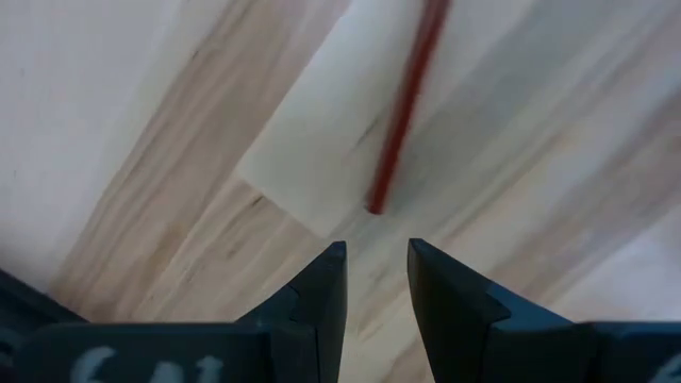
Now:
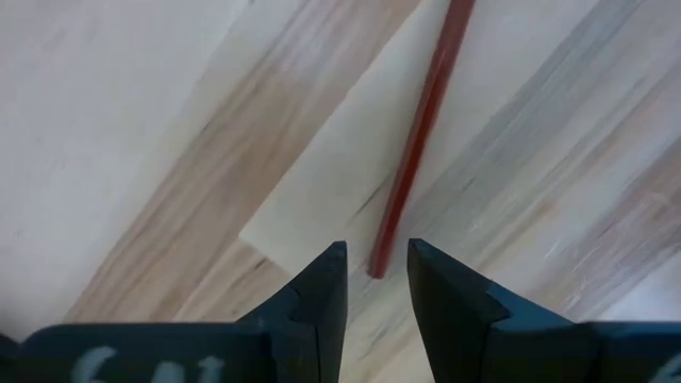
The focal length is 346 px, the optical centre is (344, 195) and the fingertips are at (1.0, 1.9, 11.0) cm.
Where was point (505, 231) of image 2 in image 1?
[515, 162]
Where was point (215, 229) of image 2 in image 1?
[209, 165]
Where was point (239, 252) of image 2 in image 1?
[235, 190]
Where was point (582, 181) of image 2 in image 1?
[595, 112]
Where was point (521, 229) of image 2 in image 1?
[532, 161]
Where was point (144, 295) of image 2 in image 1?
[143, 232]
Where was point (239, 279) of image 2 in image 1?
[236, 217]
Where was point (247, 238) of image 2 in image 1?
[242, 175]
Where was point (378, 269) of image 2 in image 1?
[377, 205]
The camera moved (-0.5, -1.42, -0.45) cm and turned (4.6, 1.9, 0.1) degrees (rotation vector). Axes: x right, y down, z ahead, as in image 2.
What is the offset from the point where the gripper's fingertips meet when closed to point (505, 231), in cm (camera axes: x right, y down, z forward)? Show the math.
Same point in image 1: (515, 162)
Lens distortion: small
With the camera's turn undone = (515, 162) rotated by (-4.6, -1.9, -0.1) degrees = (500, 190)
Shift in y = 190 − 231 = -41 px
Pixels from centre = 190 − 195 = -5 px
Depth = (focal length × move down − pixels from centre × move ahead) / shift = (346 × (-1.42) − (-5) × (-0.45)) / (-41) = (-491.32 − 2.25) / (-41) = -493.57 / (-41) = 12.0 cm
Right of the camera = (x − centre x) × depth / focal length = (505 − 344) × 12.0 / 346 = 5.6 cm
Down from the camera = (y − centre y) × depth / focal length = (231 − 195) × 12.0 / 346 = 1.2 cm
Offset = (right, down, depth) − fingertips = (5.6, 1.2, 12.0) − (1.0, 1.9, 11.0) = (4.6, -0.7, 1.0) cm
Between the fingers? maybe
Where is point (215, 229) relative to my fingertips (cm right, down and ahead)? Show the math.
Same point in image 1: (209, 165)
Lens distortion: small
With the camera's turn undone = (209, 165) rotated by (-4.6, -1.9, -0.1) degrees = (196, 193)
Shift in y = 193 − 229 = -36 px
Pixels from centre = 193 − 195 = -2 px
Depth = (focal length × move down − pixels from centre × move ahead) / shift = (346 × (-1.42) − (-2) × (-0.45)) / (-36) = (-491.32 − 0.9) / (-36) = -492.22 / (-36) = 13.7 cm
Right of the camera = (x − centre x) × depth / focal length = (215 − 344) × 13.7 / 346 = -5.1 cm
Down from the camera = (y − centre y) × depth / focal length = (229 − 195) × 13.7 / 346 = 1.3 cm
Offset = (right, down, depth) − fingertips = (-5.1, 1.3, 13.7) − (1.0, 1.9, 11.0) = (-6.1, -0.6, 2.7) cm
Between the fingers? no
